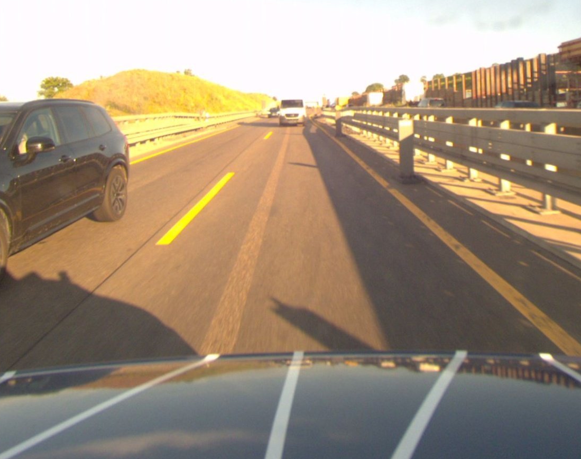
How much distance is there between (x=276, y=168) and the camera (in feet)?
42.5

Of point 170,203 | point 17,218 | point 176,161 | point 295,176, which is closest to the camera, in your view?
point 17,218

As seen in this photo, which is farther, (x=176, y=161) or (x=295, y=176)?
(x=176, y=161)

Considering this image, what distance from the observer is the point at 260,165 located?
13.7 metres

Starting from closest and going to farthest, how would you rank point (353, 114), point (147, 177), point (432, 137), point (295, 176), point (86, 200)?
point (86, 200) → point (432, 137) → point (295, 176) → point (147, 177) → point (353, 114)

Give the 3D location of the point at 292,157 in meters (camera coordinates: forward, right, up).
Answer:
(14.91, 0.10, 2.22)

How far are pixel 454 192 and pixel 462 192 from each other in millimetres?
162

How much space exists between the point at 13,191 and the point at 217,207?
400 cm

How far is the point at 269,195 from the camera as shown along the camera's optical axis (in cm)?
917

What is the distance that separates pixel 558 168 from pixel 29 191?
18.5 ft

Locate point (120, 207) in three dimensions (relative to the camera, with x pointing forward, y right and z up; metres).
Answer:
(7.24, -2.48, 0.35)

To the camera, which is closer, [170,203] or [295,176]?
[170,203]

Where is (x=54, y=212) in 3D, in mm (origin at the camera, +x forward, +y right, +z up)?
(5304, -2507, 200)

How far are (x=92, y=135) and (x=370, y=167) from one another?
7757 millimetres

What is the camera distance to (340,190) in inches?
377

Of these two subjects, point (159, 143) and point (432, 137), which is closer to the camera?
point (432, 137)

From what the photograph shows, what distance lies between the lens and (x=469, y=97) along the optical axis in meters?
50.7

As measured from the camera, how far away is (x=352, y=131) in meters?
24.2

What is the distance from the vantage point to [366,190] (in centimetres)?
940

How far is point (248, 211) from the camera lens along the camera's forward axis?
7.97 m

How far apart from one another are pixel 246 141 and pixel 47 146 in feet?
53.0

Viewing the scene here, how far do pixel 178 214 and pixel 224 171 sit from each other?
4980 mm

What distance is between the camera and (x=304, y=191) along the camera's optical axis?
30.9 ft
